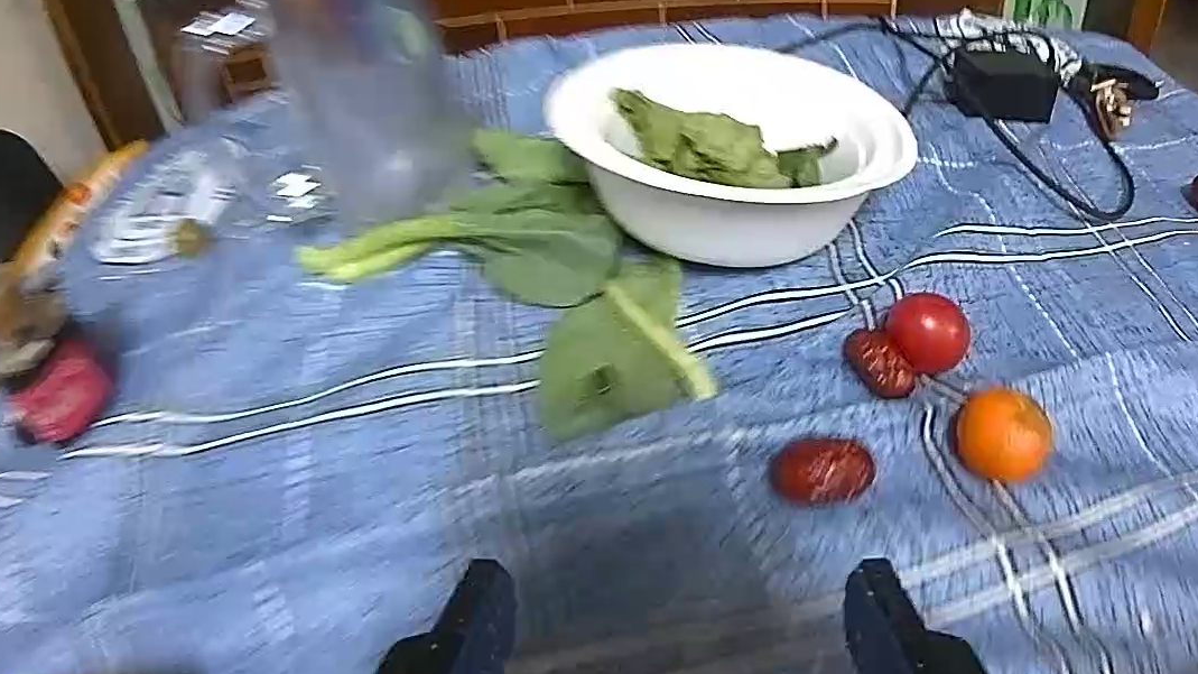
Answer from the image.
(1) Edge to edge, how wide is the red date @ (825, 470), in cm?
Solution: I'd say 2 centimetres.
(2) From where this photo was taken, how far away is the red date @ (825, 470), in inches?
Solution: Somewhere near 8 inches.
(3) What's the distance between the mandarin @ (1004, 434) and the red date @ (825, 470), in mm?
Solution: ~60 millimetres
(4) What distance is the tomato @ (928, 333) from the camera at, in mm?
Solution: That's 230 millimetres.
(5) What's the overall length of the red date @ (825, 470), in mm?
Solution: It's 34 millimetres long.
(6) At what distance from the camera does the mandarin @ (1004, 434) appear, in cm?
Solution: Roughly 20 centimetres.
